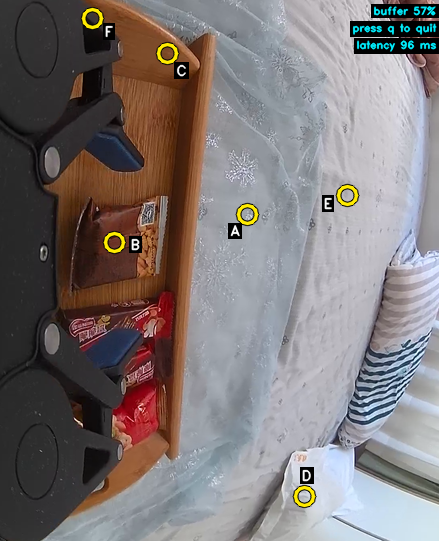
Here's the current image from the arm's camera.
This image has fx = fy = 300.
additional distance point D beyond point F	62.5 centimeters.
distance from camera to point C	14.2 centimeters.
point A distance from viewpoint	26.9 centimeters.
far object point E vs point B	Point E.
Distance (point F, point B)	12.2 centimeters.
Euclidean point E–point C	37.4 centimeters.
